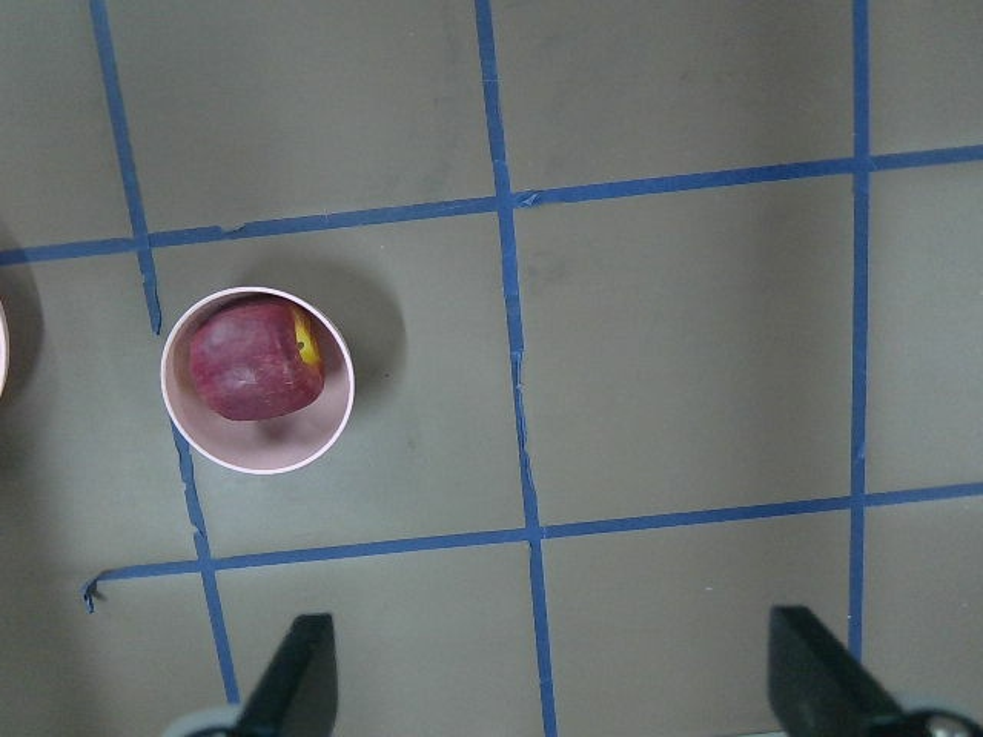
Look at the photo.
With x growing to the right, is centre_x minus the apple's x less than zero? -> no
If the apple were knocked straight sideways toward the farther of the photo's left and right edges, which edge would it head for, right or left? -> right
